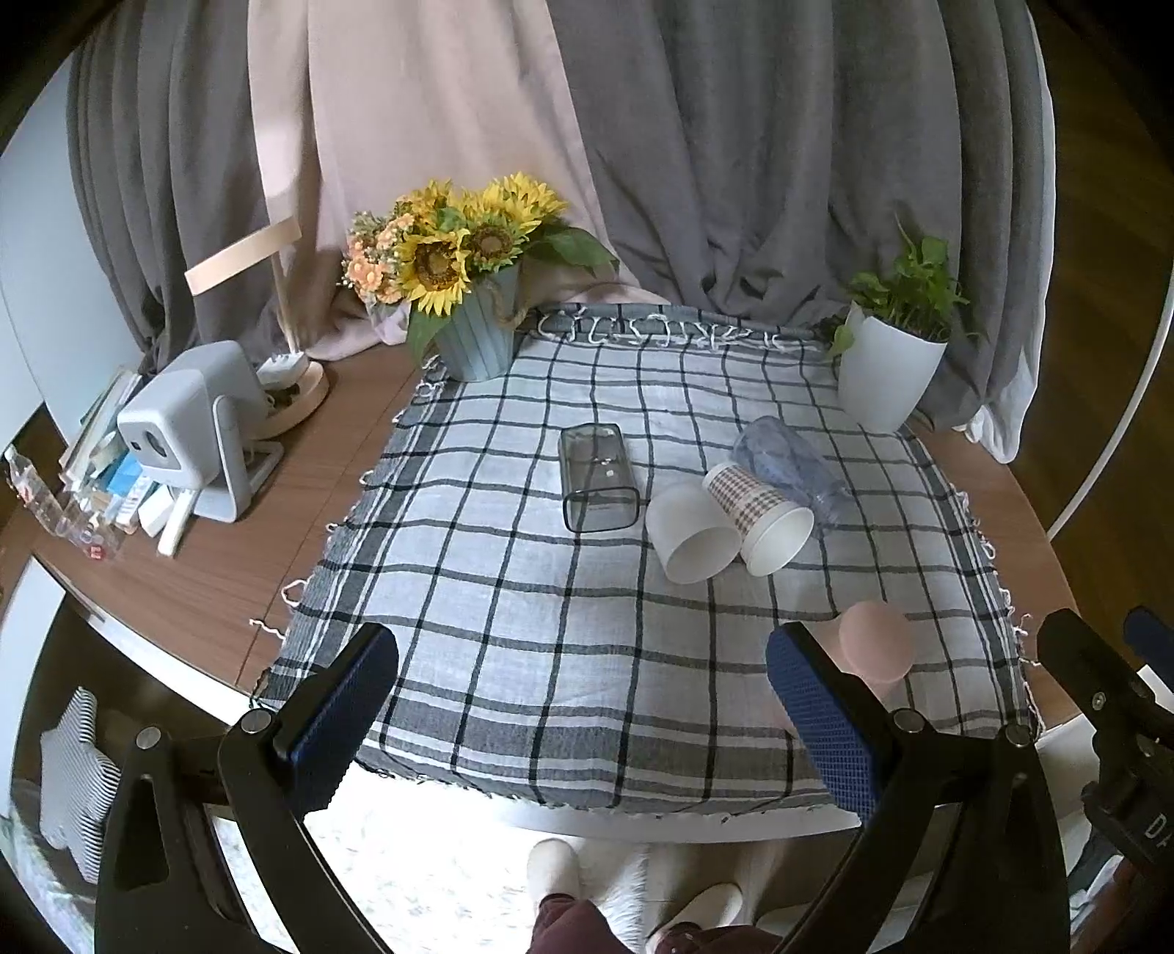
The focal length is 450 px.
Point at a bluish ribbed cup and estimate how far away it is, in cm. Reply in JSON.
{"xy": [475, 343], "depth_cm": 54.0}
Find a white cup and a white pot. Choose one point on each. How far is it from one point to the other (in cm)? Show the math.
White cup: at (695, 538), depth ≈ 32.7 cm
White pot: at (886, 369), depth ≈ 43.7 cm
Gap in the image plane ≈ 33.9 cm
Depth gap = 43.7 - 32.7 = 11.0 cm
Straight-line distance = √(gap in the image plane² + depth gap²) = √(33.9² + 11.0²) = 35.6 cm
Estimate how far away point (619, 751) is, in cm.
27.4
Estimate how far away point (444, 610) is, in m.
0.355
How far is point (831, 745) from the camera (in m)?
0.069
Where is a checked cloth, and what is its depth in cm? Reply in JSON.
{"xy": [560, 674], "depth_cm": 31.6}
